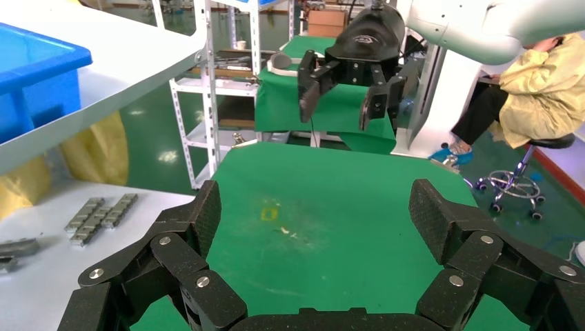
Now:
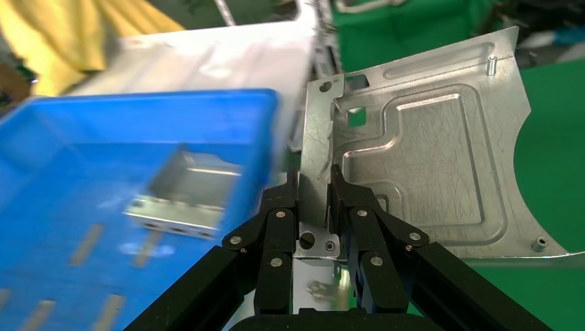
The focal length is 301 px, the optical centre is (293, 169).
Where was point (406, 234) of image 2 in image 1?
on the gripper
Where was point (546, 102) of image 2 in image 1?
[387, 185]
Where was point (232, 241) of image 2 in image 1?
on the gripper
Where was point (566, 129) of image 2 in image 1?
[392, 208]
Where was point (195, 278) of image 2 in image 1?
on the gripper
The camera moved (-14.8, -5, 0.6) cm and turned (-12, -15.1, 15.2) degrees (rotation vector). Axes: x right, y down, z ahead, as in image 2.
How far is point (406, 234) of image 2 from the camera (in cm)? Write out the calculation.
In image 1: it moves with the camera, so can't triangulate
Depth by eye ≈ 11.0 cm
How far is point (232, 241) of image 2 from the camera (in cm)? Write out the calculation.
In image 1: it moves with the camera, so can't triangulate
Depth by eye ≈ 11.0 cm
